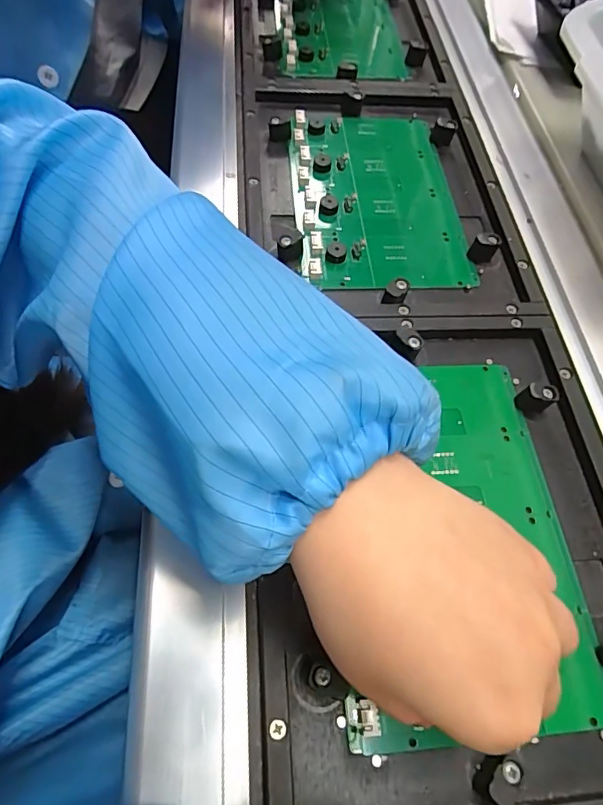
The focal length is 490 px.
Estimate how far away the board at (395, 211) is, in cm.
35.9
